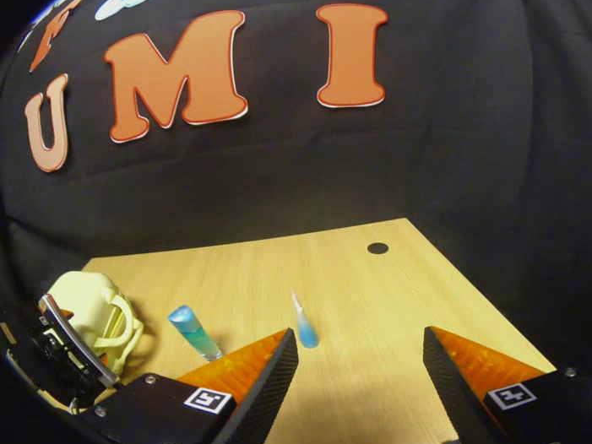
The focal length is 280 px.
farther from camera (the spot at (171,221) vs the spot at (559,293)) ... the spot at (171,221)
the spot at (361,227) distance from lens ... 79 cm
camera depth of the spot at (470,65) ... 51 cm
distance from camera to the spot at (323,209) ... 75 cm
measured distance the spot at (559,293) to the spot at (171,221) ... 108 cm
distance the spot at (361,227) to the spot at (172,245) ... 58 cm
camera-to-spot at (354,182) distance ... 71 cm
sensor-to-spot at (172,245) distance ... 77 cm
